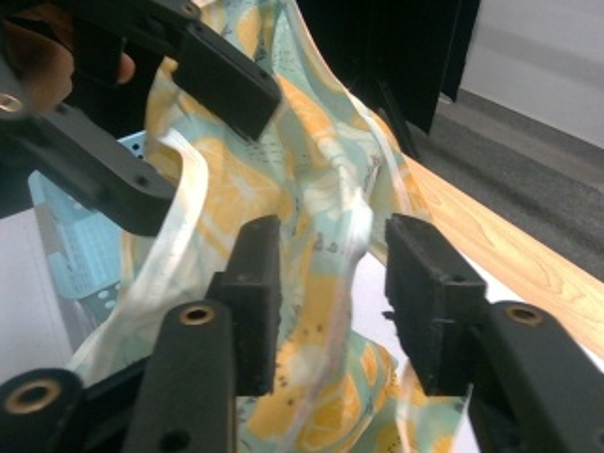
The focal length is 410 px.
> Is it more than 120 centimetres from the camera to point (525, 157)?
Yes.
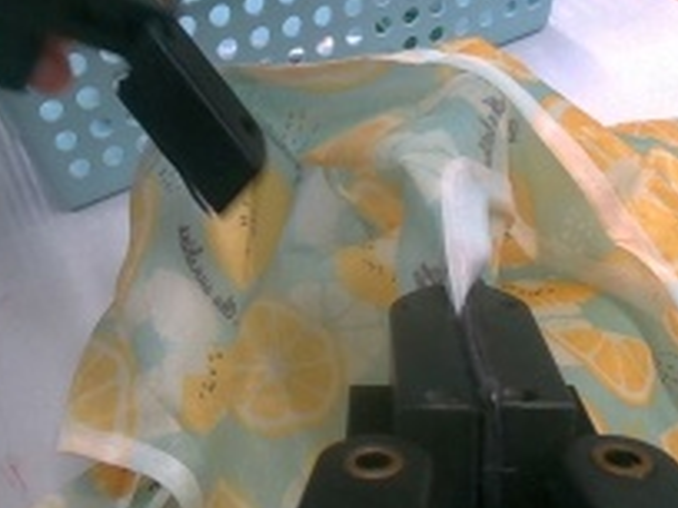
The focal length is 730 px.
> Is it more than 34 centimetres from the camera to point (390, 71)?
No.
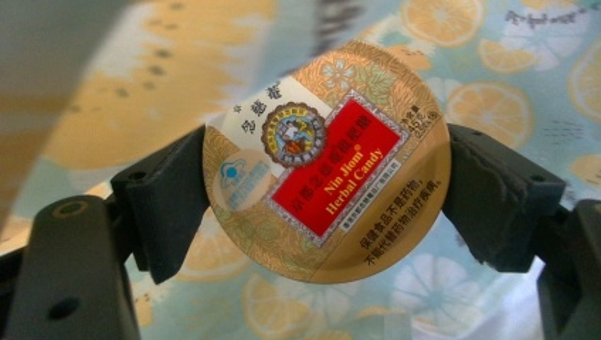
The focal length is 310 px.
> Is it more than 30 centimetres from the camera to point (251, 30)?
No.
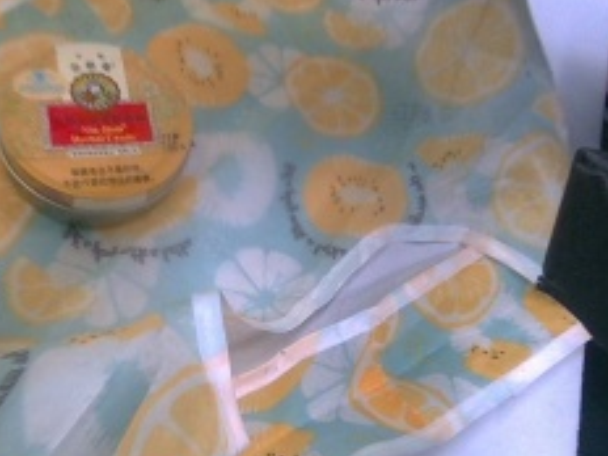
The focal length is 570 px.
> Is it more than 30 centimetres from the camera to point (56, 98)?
No.
